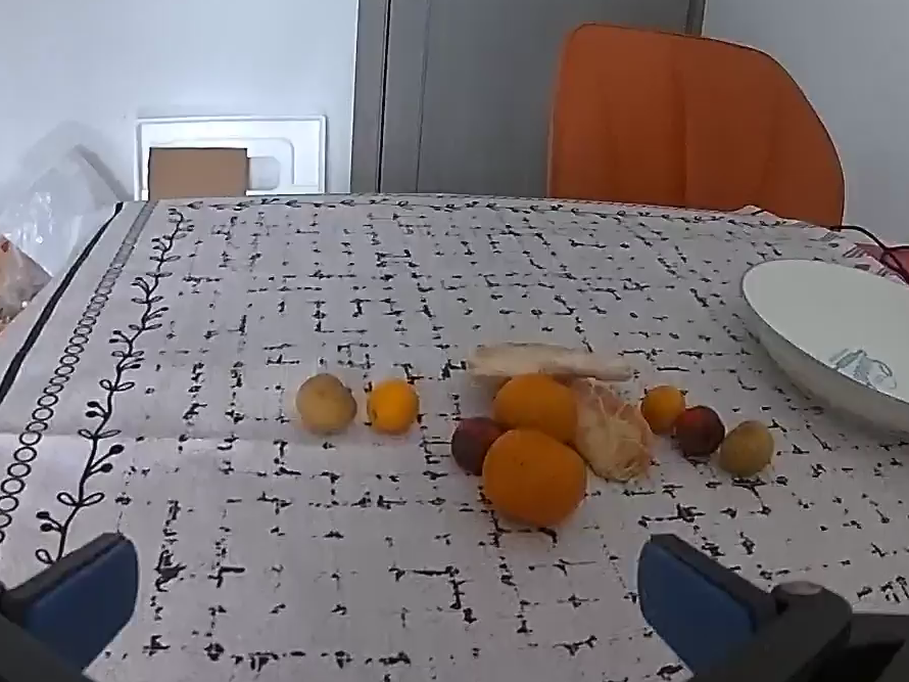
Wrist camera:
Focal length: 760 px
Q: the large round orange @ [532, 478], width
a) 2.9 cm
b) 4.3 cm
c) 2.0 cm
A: b
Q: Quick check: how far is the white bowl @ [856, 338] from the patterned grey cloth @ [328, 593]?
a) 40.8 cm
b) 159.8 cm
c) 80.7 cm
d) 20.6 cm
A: a
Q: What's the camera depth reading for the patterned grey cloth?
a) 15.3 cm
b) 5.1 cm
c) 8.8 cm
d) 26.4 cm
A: d
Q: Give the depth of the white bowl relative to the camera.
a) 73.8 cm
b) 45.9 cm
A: b
